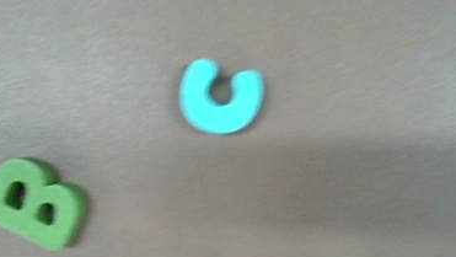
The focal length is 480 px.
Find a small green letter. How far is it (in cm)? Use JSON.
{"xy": [39, 208], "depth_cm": 15.9}
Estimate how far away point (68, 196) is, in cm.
15.7
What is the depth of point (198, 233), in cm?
16.5
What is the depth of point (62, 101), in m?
0.160
